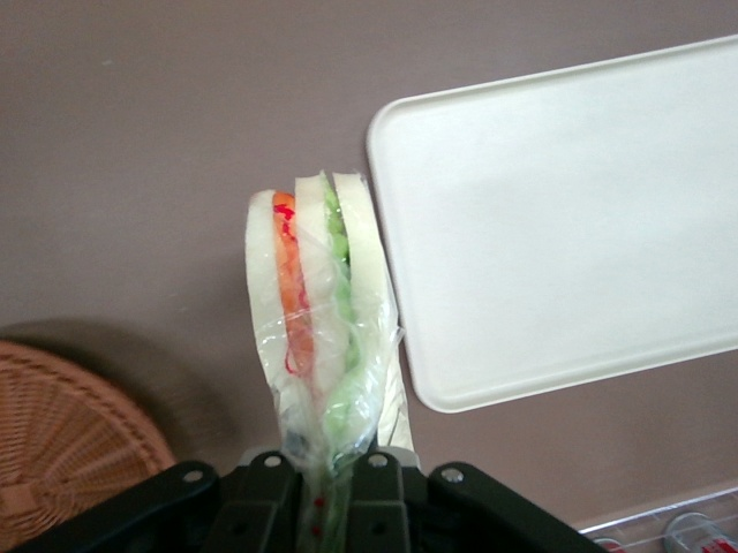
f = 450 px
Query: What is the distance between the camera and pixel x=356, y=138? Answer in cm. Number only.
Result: 35.8
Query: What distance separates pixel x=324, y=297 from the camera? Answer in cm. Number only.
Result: 14.6
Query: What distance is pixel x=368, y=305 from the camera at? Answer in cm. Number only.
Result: 14.7
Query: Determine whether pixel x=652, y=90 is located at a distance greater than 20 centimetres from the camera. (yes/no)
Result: Yes
